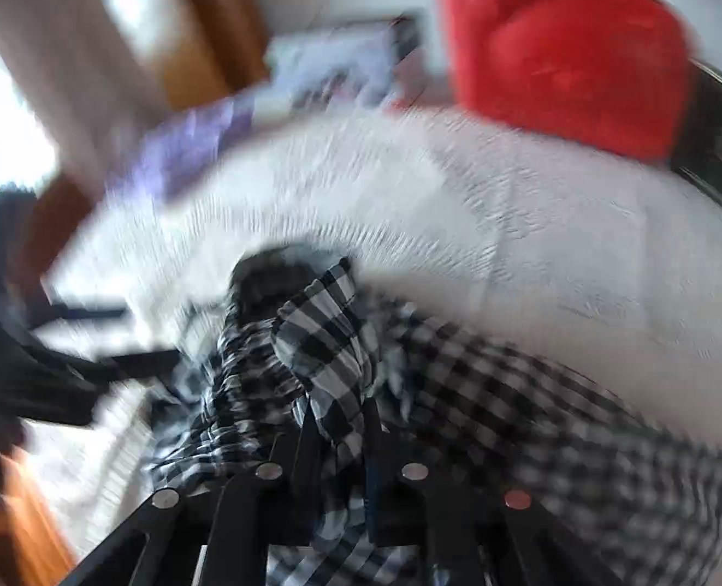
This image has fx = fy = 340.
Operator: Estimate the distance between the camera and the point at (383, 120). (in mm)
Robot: 413 mm
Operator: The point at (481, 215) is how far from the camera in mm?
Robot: 284 mm
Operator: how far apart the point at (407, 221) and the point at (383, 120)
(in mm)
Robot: 207 mm
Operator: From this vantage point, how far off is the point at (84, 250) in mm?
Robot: 440 mm
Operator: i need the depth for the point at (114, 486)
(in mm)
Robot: 199 mm
